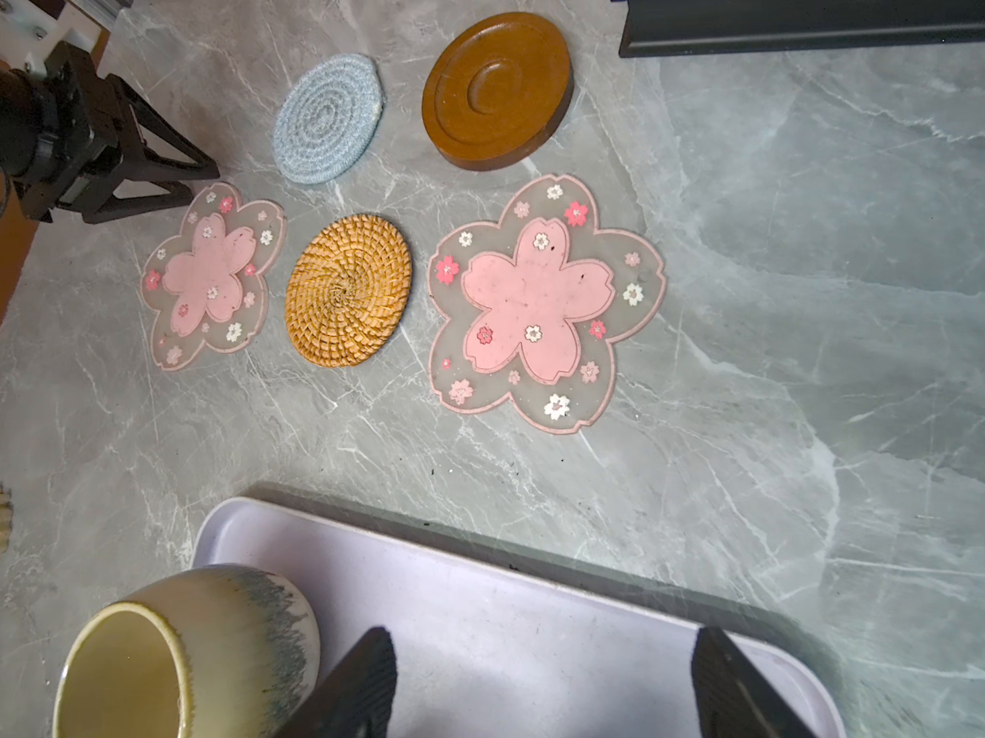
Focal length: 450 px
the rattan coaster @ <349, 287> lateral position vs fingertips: Left 0.14 meters
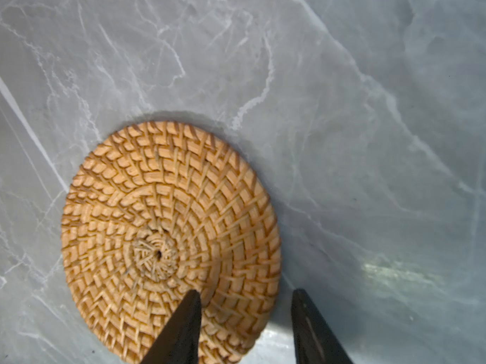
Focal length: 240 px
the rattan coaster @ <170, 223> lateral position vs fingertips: Left 0.03 meters
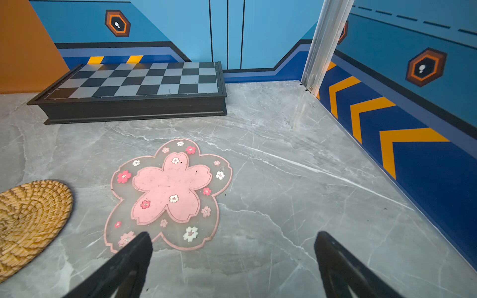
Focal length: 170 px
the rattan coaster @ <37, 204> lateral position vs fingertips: Left 0.22 meters
